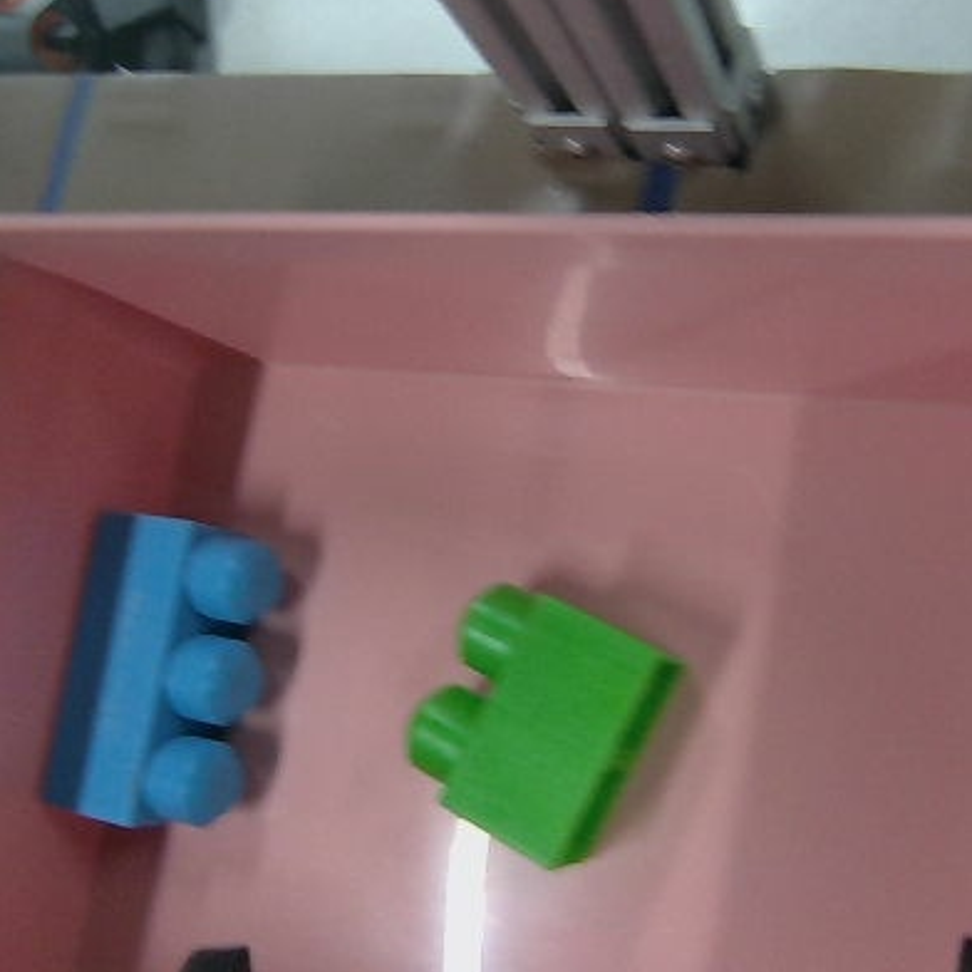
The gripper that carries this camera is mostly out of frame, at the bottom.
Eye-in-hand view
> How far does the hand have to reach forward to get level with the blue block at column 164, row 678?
About 19.5 cm along the axis.
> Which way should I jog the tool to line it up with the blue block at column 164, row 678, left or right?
The answer is left.
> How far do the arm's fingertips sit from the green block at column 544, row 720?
Looks like 14.3 cm.
